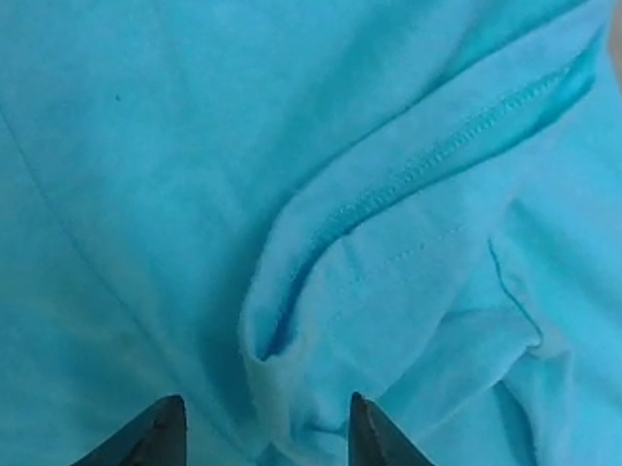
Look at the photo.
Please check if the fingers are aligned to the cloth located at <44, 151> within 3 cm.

no

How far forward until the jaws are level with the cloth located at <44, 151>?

4.2 cm

